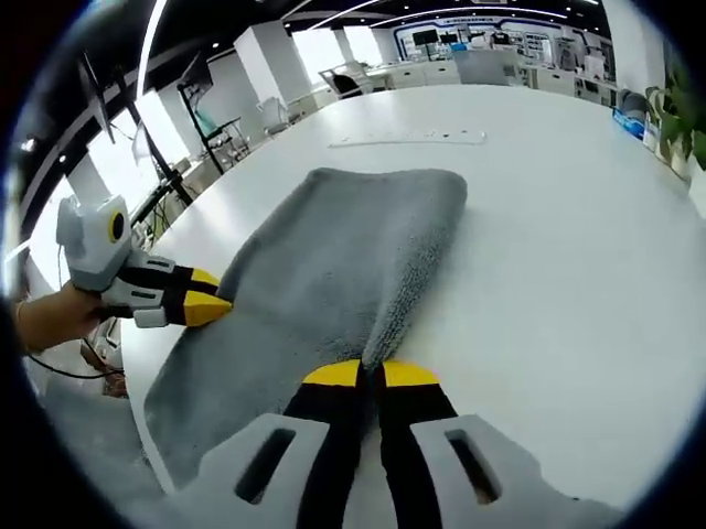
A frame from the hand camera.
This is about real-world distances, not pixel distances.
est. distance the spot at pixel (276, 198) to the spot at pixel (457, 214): 26.5 cm.
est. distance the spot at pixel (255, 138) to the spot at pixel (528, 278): 407.5 cm.
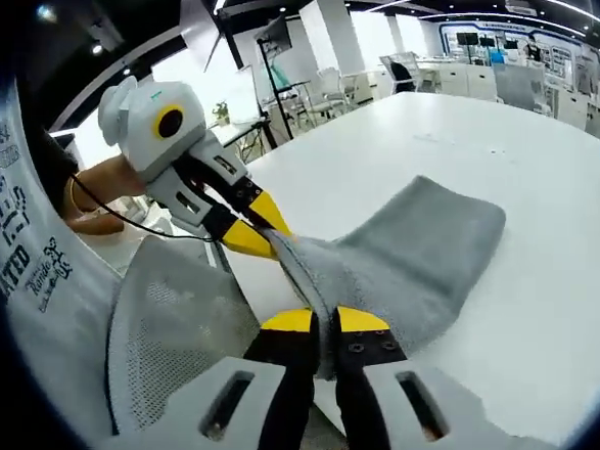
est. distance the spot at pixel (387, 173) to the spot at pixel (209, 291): 40.5 cm.
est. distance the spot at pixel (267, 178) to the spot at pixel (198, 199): 46.4 cm.
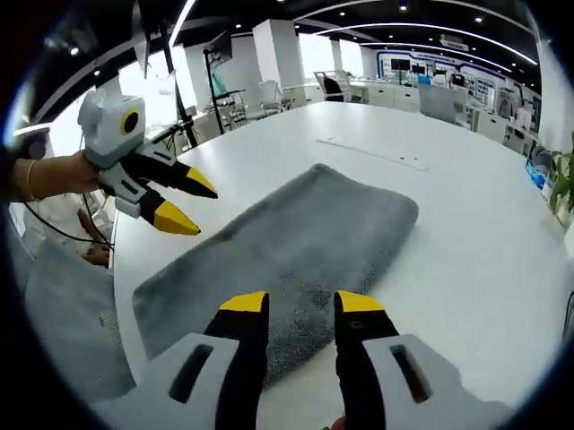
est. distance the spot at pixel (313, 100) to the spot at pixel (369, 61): 412.3 cm.
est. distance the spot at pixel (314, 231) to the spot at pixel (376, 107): 88.9 cm.
